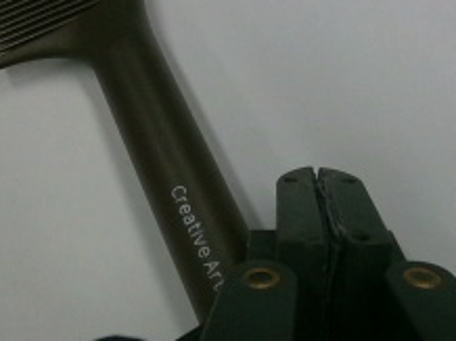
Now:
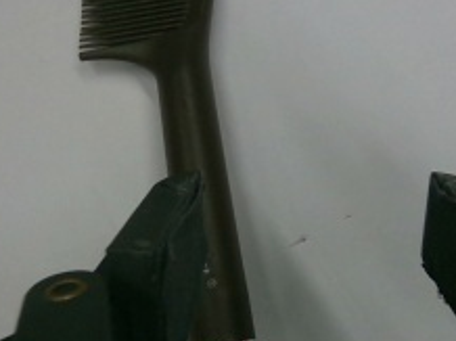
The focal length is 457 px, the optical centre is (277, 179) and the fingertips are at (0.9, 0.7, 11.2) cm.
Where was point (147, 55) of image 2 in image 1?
[72, 43]
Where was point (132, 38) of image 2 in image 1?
[48, 29]
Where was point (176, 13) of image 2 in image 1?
out of view
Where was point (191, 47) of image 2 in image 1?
[125, 18]
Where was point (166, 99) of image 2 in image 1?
[111, 87]
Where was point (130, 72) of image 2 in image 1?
[56, 71]
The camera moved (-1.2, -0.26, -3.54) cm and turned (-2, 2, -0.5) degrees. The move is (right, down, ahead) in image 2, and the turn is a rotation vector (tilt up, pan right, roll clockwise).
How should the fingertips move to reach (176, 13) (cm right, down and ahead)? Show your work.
Same point in image 1: out of view, so can't triangulate
Depth by eye ≈ 16.8 cm
Right of the camera = (x − centre x) × depth ÷ focal length = (176 − 277) × 16.8 ÷ 457 = -3.7 cm
Down from the camera = (y − centre y) × depth ÷ focal length = (13 − 179) × 16.8 ÷ 457 = -6.1 cm
From the fingertips = (right, down, depth) − fingertips = (-3.7, -6.1, 16.8) − (0.9, 0.7, 11.2) = (-4.6, -6.8, 5.6) cm
Would the fingertips close on that exact spot? no
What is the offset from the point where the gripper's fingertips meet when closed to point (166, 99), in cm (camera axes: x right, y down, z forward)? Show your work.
Same point in image 1: (111, 87)
Lens distortion: small
Without the rotation = (111, 87) rotated by (2, -2, 0.5) degrees = (92, 67)
Parallax in x = 92 − 166 = -74 px
Pixels from centre = 92 − 277 = -185 px
Depth = (focal length × move right − pixels from centre × move ahead) ÷ parallax = (457 × (-1.2) − (-185) × (-3.54)) ÷ (-74) = (-548.4 − 654.9) ÷ (-74) = -1203.3 ÷ (-74) = 16.3 cm
Right of the camera = (x − centre x) × depth ÷ focal length = (166 − 277) × 16.3 ÷ 457 = -4.0 cm
Down from the camera = (y − centre y) × depth ÷ focal length = (99 − 179) × 16.3 ÷ 457 = -2.9 cm
From the fingertips = (right, down, depth) − fingertips = (-4.0, -2.9, 16.3) − (0.9, 0.7, 11.2) = (-4.9, -3.6, 5.1) cm
Would the fingertips close on that exact spot? no
